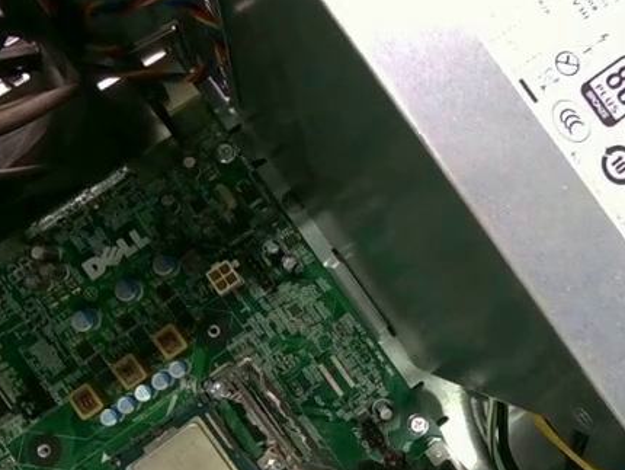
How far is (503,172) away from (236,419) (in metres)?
0.161

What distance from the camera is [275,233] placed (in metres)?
0.232

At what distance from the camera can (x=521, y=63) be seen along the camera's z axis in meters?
0.095

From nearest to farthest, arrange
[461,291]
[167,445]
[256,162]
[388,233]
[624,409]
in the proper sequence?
1. [624,409]
2. [461,291]
3. [388,233]
4. [167,445]
5. [256,162]

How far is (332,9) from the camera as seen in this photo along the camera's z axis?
95 millimetres

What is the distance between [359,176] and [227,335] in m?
0.111

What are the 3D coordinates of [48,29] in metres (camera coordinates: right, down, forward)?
(-0.047, -0.037, 0.108)

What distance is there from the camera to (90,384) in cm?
21.5

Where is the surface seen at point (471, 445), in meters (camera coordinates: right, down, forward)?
(0.066, 0.088, 0.233)

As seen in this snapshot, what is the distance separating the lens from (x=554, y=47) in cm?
9.6

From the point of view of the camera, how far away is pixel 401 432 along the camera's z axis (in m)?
0.223

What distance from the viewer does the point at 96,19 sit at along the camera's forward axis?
0.555 ft

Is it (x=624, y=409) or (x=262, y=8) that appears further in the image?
(x=262, y=8)

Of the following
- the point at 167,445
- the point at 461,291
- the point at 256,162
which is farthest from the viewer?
the point at 256,162

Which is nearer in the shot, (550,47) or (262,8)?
(550,47)

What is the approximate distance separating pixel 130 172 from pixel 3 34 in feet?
0.433

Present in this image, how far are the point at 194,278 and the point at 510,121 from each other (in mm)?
159

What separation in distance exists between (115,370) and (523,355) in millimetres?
156

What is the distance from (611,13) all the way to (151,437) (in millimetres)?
198

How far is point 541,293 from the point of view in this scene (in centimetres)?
9.1

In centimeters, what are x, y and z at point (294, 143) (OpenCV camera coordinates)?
(-0.5, -2.9, 18.2)

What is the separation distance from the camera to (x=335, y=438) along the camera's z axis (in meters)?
0.222

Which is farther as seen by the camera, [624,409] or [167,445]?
[167,445]
